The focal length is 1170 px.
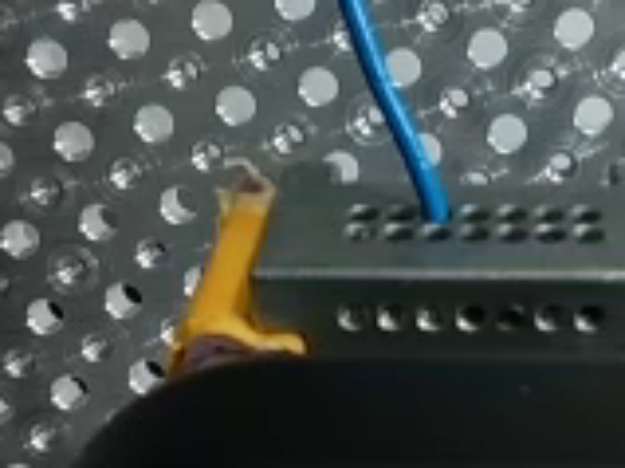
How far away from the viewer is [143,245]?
0.293 m

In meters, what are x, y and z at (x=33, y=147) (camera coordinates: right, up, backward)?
(-0.066, 0.021, -0.291)

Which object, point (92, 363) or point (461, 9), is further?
point (92, 363)

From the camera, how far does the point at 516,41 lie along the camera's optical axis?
260 millimetres

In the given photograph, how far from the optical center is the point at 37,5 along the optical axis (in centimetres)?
28.1

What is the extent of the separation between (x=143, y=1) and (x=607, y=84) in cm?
10.8

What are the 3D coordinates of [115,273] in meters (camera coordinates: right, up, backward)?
(-0.047, -0.009, -0.295)

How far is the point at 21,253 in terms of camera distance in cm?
30.0

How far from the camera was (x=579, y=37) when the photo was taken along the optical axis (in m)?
0.257

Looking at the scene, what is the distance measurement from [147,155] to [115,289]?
0.115 feet

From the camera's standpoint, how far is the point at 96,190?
29.0 cm

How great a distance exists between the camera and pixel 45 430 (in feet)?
1.027

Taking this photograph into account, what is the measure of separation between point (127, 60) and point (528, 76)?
3.67 inches

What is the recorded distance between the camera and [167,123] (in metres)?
0.283

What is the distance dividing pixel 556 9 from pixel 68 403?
0.510 ft

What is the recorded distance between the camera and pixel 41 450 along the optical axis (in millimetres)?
313

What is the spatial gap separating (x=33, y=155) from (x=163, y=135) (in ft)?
0.105

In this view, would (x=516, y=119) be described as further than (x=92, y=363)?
No

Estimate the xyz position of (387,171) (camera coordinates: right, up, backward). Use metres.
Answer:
(0.017, 0.015, -0.275)

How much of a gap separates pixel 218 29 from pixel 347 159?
0.138 feet
